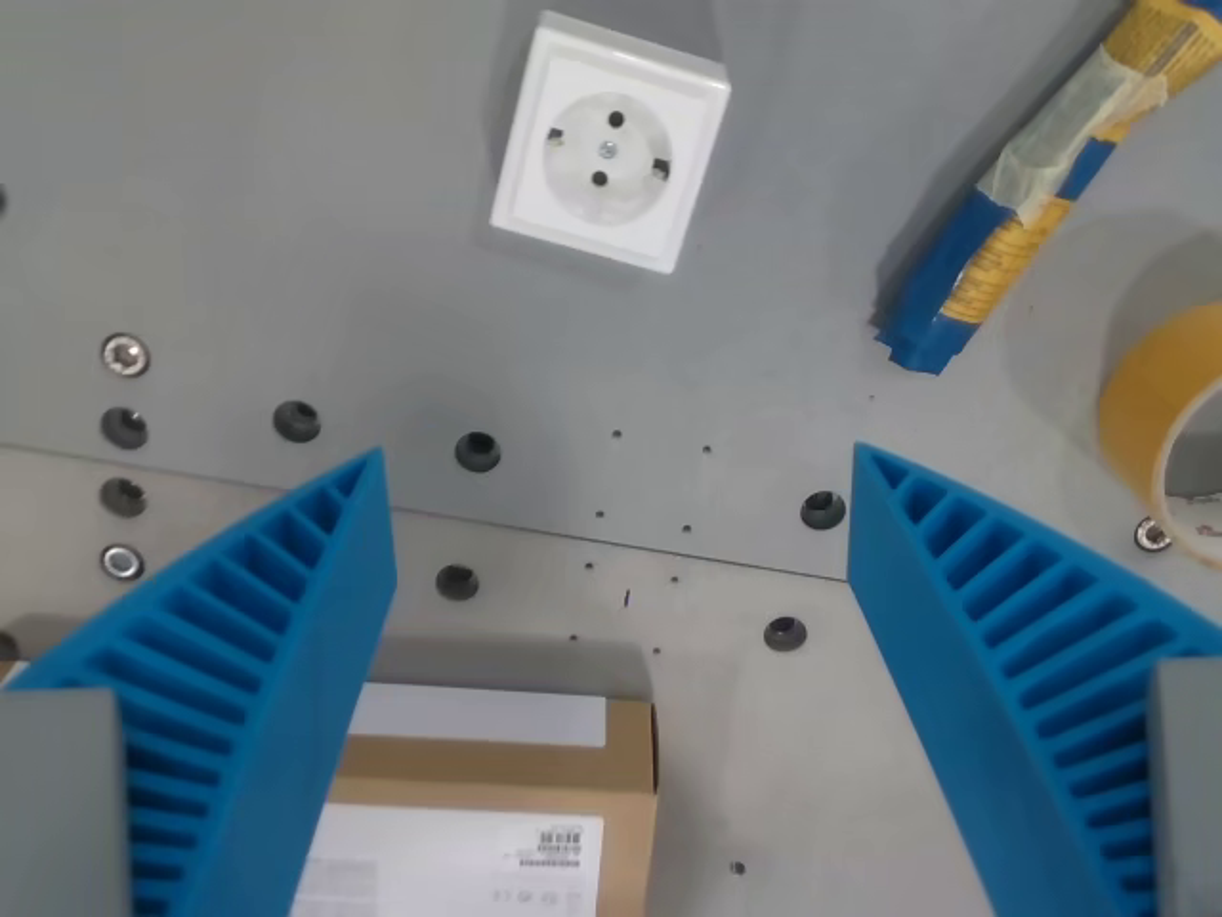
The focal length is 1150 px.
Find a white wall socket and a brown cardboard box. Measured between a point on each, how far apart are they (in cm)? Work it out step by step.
White wall socket: pixel (617, 119), depth: about 36.9 cm
Brown cardboard box: pixel (388, 772), depth: about 45.0 cm
Gap across the image: about 24.6 cm
Depth gap = 45.0 - 36.9 = 8.1 cm
Total distance = sqrt(gap across the image^2 + depth gap^2) = sqrt(24.6^2 + 8.1^2) = 25.9 cm
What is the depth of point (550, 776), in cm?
45.5
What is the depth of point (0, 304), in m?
0.43
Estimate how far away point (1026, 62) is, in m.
0.39
